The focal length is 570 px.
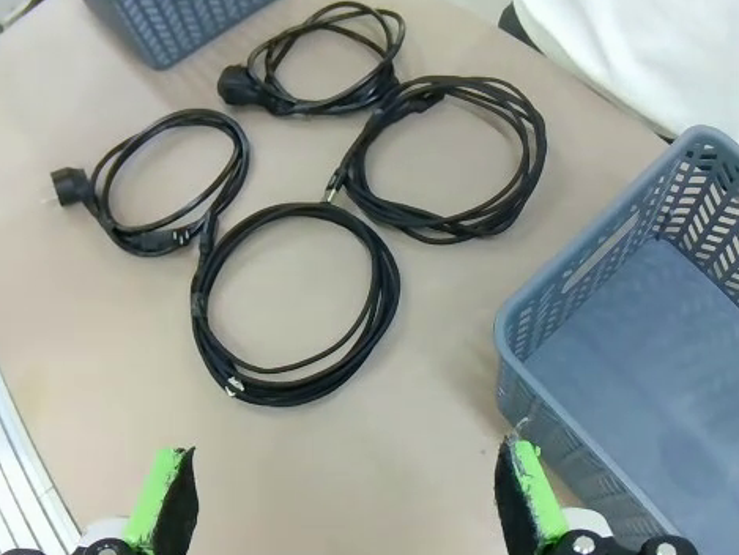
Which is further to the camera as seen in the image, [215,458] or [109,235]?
[109,235]

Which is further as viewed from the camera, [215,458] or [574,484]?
[215,458]

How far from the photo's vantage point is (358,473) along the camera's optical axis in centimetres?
38.0

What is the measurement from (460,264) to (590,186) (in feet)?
0.451

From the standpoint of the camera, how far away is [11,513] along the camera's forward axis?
521mm

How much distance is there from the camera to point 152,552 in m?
0.093

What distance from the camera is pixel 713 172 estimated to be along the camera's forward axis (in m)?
0.343

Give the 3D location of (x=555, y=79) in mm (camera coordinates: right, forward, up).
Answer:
(182, 516, 194)

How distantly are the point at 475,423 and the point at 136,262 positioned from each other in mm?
317

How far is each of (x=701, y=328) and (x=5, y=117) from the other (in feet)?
2.586

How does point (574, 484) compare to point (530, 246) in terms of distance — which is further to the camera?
point (530, 246)

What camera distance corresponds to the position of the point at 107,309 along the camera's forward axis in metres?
0.460

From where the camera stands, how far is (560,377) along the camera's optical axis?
1.278 feet

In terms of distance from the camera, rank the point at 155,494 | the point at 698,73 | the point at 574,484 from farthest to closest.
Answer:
1. the point at 698,73
2. the point at 574,484
3. the point at 155,494

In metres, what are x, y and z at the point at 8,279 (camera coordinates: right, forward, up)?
(-0.359, 0.490, 0.000)

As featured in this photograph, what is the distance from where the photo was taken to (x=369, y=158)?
0.496 m

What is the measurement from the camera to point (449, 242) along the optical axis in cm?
44.6

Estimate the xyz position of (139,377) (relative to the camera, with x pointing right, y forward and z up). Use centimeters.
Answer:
(-18.5, 42.9, -8.0)

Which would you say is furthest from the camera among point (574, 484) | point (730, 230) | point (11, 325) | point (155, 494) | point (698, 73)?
point (11, 325)

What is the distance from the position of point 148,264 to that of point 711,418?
475 millimetres

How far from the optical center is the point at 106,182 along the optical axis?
1.661 feet

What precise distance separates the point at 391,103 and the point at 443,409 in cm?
27.5

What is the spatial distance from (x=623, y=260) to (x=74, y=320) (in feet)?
1.515
